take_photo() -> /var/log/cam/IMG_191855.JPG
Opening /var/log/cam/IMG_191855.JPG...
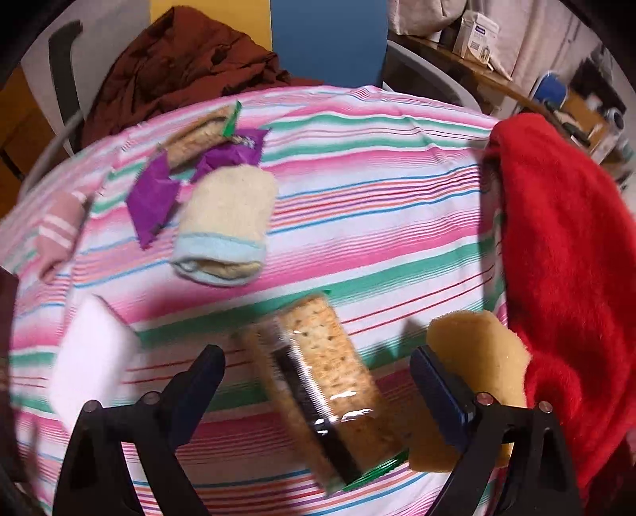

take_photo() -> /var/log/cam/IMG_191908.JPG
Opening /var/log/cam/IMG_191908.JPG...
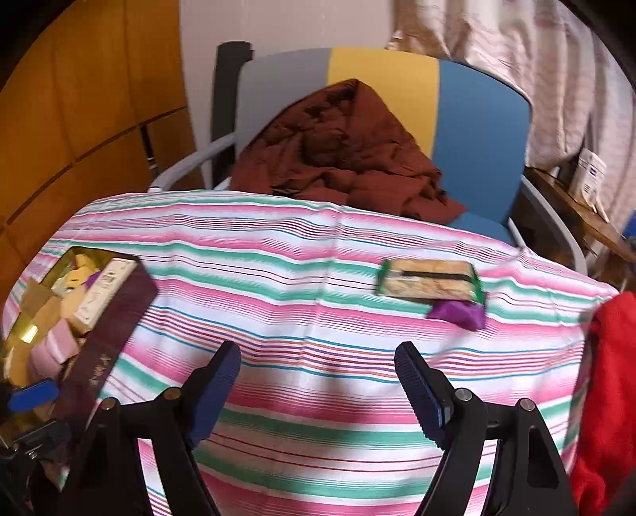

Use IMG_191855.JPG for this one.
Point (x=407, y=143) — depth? roughly 21 centimetres
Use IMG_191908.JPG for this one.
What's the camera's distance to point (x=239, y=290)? roughly 25 centimetres
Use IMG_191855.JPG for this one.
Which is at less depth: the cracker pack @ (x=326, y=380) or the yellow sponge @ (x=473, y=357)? the yellow sponge
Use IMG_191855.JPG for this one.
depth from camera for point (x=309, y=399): roughly 10 centimetres
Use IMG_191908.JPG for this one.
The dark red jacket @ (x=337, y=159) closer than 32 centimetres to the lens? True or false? false
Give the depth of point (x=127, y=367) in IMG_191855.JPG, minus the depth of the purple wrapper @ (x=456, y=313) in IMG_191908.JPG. -10 centimetres
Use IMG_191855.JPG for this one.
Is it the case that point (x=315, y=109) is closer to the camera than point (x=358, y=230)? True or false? false
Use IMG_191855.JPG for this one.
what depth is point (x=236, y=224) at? roughly 12 centimetres
